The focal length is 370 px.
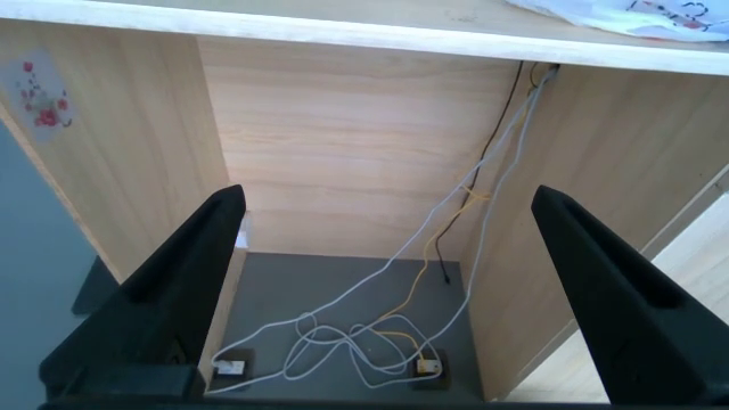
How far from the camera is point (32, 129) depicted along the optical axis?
441 mm

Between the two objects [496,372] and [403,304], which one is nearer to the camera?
[496,372]

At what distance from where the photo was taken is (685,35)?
306 millimetres

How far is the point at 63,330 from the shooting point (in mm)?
1127

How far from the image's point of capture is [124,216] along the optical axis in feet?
2.04

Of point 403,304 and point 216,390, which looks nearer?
point 216,390

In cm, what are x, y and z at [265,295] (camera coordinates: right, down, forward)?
(-32.6, 28.2, 126.2)

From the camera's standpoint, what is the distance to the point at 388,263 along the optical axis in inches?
53.53

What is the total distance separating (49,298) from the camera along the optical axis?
1185 mm

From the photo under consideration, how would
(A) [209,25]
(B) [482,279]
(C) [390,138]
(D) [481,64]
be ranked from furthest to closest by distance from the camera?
(B) [482,279], (C) [390,138], (D) [481,64], (A) [209,25]

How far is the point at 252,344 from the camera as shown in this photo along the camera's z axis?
3.811 ft

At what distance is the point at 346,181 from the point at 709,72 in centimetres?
88.7

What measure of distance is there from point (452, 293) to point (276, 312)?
0.59 m

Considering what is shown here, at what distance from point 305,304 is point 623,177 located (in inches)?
37.60

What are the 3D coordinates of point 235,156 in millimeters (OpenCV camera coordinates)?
(-363, -152, 1070)

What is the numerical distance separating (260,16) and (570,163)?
68.0 centimetres

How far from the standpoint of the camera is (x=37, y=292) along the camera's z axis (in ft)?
3.93

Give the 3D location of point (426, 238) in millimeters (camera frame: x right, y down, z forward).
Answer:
(211, 96, 1296)

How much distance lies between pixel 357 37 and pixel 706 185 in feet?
1.59

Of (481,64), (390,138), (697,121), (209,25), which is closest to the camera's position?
(209,25)

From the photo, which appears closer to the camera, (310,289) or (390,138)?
(390,138)

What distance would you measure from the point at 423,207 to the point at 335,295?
0.41 m

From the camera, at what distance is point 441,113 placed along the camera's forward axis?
0.96 metres
